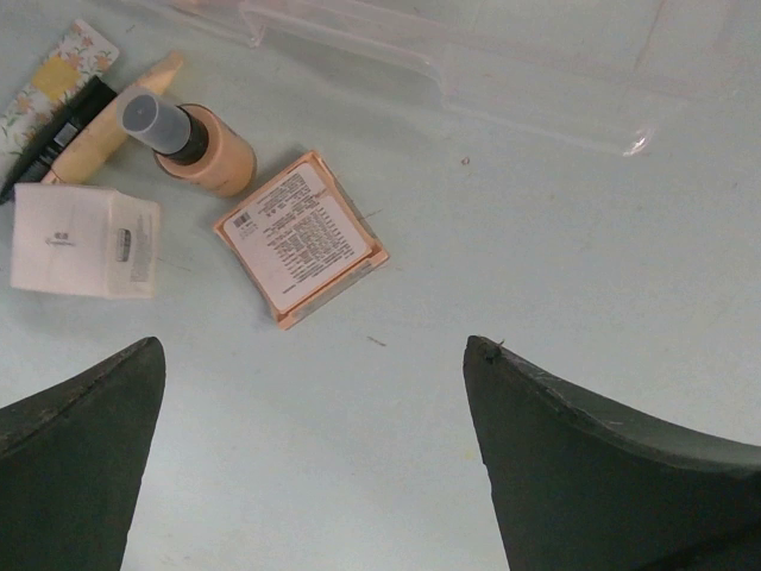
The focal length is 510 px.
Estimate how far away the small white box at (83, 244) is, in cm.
25.5
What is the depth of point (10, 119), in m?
0.292
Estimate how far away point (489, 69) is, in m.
0.264
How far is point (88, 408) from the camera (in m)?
0.100
